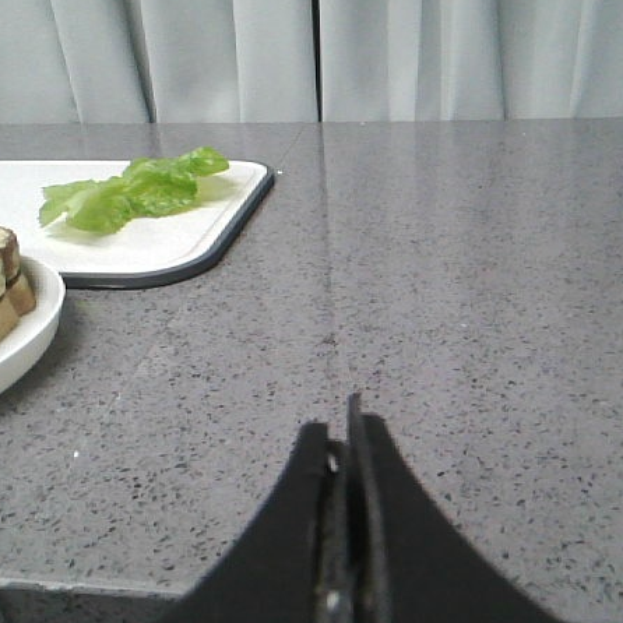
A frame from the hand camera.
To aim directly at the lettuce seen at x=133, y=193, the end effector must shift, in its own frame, down.
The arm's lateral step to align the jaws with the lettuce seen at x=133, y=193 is 145 mm left.
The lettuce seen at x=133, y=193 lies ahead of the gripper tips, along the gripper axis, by 378 mm.
